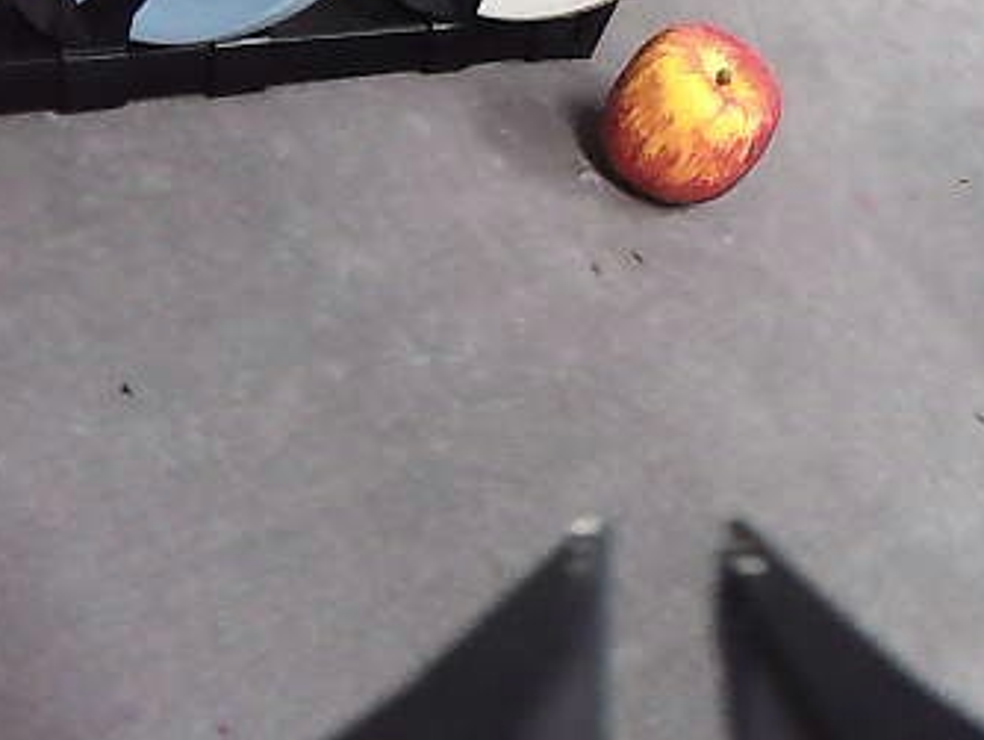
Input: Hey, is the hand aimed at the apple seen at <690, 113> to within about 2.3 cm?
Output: No
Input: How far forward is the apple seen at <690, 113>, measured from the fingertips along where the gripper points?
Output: Around 42.2 cm to go.
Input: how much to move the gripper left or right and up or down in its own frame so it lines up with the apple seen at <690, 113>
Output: Move the gripper 1.1 cm to the right and 4.9 cm down.
